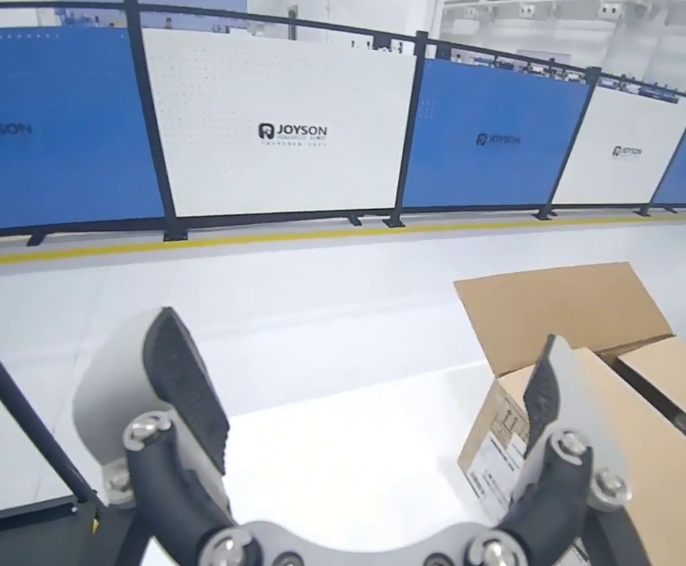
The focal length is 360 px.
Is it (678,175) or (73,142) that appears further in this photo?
(678,175)

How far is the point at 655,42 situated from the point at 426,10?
324.2 cm

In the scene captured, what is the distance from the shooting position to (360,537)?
1.177 feet

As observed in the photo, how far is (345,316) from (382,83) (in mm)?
1413

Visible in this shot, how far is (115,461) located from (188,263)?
2.115m

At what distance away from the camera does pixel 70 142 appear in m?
1.868

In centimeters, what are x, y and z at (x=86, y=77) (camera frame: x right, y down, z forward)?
(-120.6, -96.3, 176.1)

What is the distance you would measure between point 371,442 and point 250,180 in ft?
6.768

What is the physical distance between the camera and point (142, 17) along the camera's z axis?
1.748m

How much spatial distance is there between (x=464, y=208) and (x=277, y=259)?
153.4 cm

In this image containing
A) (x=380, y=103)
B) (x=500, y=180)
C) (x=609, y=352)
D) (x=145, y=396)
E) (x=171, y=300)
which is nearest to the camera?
(x=145, y=396)

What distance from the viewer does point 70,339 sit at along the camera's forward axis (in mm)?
1467

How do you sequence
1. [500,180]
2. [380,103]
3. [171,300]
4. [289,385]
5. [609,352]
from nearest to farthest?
[609,352], [289,385], [171,300], [380,103], [500,180]

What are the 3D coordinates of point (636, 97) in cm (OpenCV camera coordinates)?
(223.4, -144.2, 262.2)

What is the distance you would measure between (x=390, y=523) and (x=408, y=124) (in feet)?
7.774

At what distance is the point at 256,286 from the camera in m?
1.882

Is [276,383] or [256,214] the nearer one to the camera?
[276,383]

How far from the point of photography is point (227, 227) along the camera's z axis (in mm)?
2398

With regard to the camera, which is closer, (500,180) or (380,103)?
(380,103)

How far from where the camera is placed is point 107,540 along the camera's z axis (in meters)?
0.067

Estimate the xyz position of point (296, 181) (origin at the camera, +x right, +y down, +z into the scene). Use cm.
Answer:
(-28.8, -63.4, 233.6)

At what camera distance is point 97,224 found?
2112 mm

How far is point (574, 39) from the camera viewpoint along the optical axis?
5182mm
